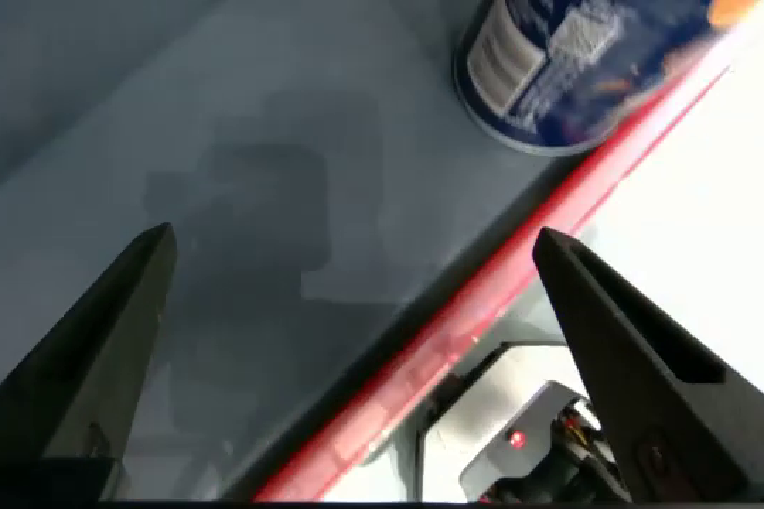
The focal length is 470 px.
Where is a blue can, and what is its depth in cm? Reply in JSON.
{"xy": [560, 61], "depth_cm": 13.2}
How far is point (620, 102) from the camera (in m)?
0.143
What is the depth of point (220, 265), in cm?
16.8
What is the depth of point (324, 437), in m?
0.155
